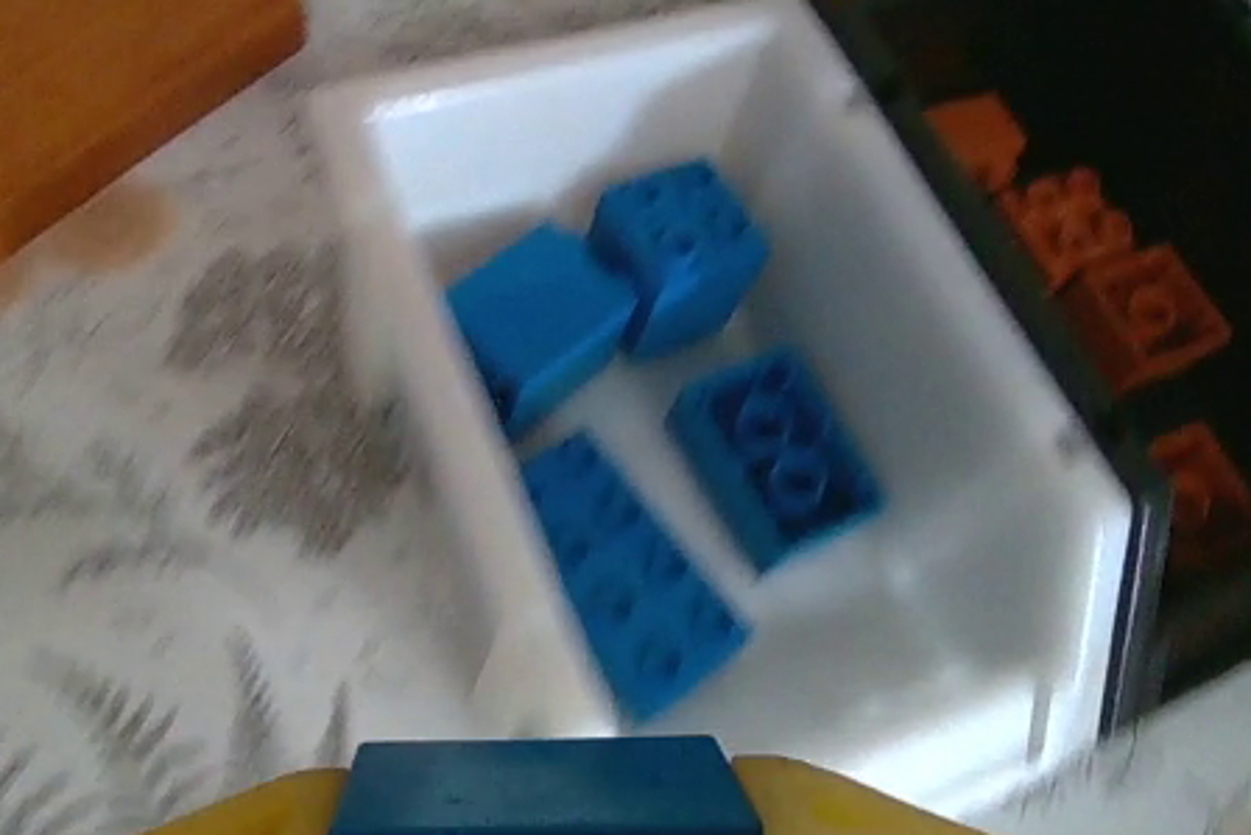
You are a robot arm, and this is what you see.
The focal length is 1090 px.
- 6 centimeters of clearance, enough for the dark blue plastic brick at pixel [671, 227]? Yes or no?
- yes
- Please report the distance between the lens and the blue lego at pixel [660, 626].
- ~24.5 centimeters
